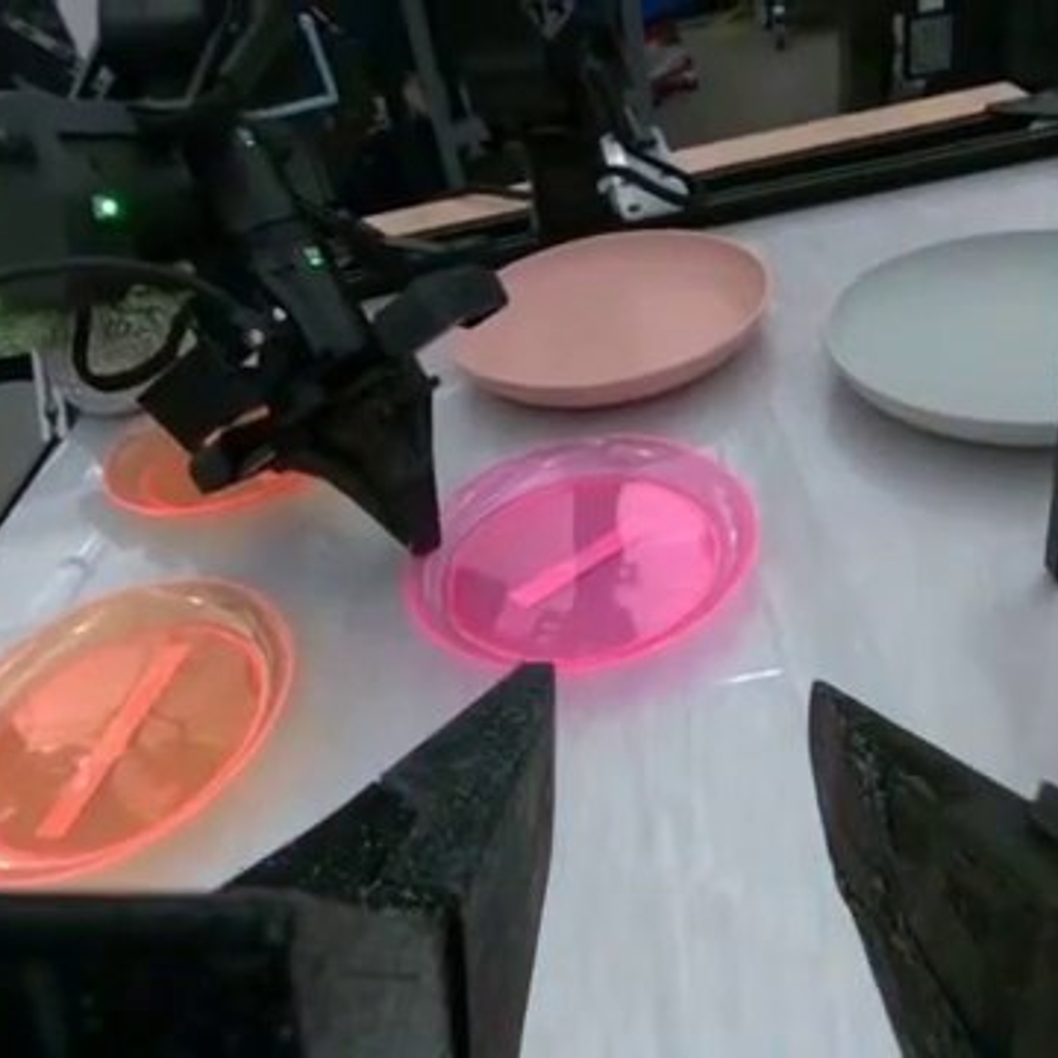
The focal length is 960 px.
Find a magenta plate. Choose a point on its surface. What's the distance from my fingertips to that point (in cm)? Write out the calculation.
Where the fingertips would meet: pixel (674, 699), depth ≈ 10.9 cm
Magenta plate: pixel (595, 553), depth ≈ 43.0 cm
Ahead = object depth − fingertip depth = 43.0 − 10.9 = 32.1 cm
Right of the fingertips ≈ -0.4 cm
Down from the fingertips ≈ -1.1 cm
Straight-line distance = √(ahead² + right² + down²) = √(32.1² + (-0.4)² + (-1.1)²) = 32.1 cm
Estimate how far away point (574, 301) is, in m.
0.615
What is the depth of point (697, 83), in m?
3.697
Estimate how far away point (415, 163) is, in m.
2.949
